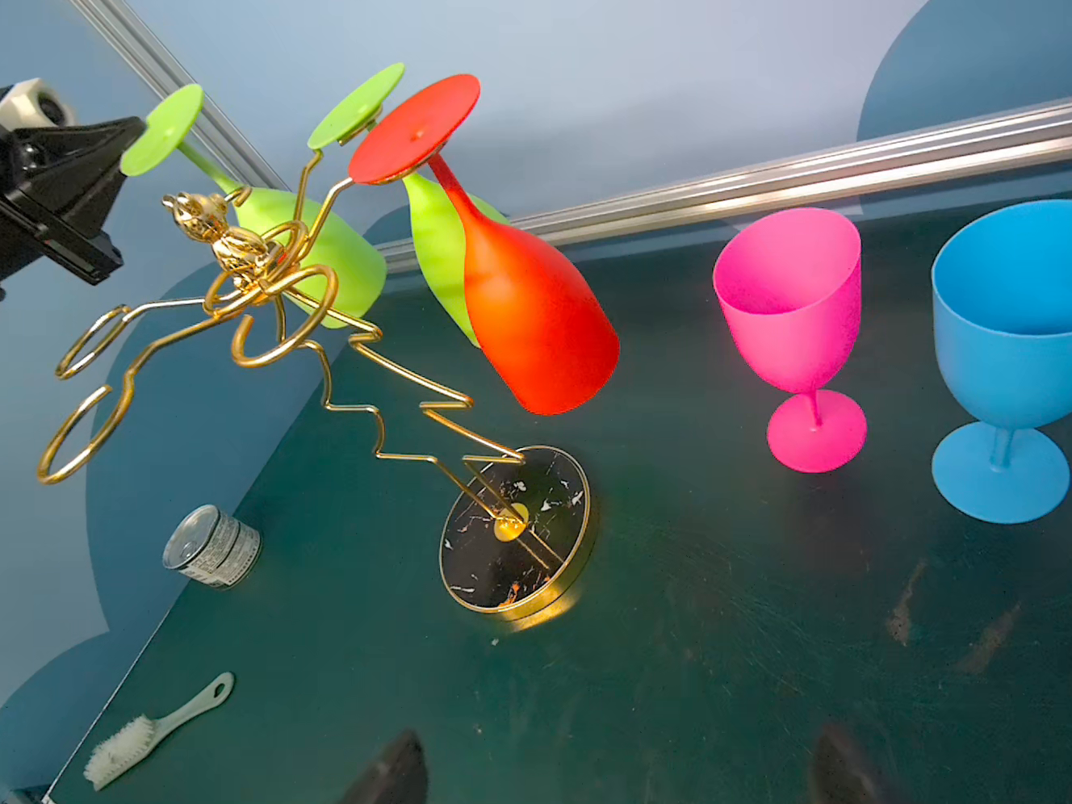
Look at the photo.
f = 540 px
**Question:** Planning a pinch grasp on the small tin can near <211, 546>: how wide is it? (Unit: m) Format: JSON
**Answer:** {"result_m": 0.093}

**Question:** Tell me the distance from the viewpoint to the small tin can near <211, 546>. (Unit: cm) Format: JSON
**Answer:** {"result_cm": 61.3}

